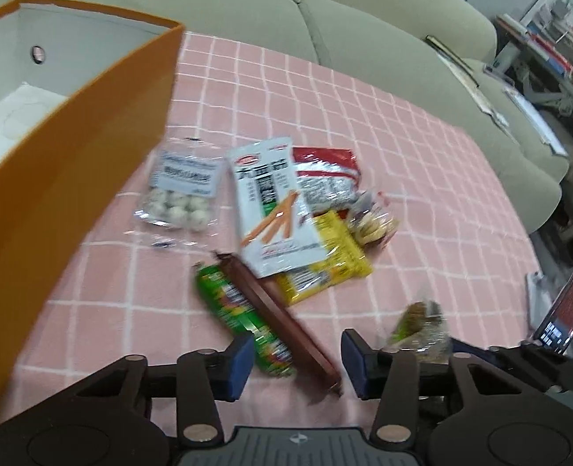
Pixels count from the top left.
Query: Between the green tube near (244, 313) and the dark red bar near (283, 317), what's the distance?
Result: 0.025 meters
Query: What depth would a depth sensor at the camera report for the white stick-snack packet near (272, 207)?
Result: 0.260 meters
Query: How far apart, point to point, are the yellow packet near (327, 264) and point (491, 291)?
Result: 0.239 meters
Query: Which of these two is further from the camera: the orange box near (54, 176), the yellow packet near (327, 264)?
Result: the yellow packet
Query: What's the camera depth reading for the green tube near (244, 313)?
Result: 0.203 meters
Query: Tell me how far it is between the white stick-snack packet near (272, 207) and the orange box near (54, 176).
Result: 0.164 meters
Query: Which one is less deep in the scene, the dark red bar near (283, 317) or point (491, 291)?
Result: the dark red bar near (283, 317)
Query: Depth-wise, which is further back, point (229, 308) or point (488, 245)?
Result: point (488, 245)
